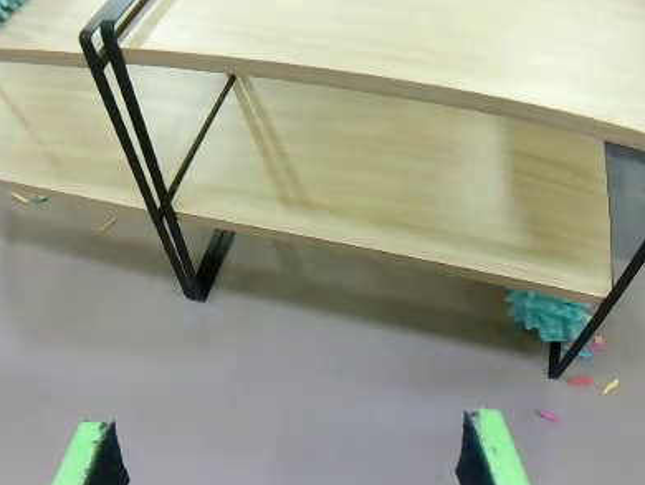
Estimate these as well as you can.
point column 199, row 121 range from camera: 594 millimeters
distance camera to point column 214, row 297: 658 millimeters
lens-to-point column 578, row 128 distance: 337 millimeters
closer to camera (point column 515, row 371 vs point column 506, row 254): point column 506, row 254
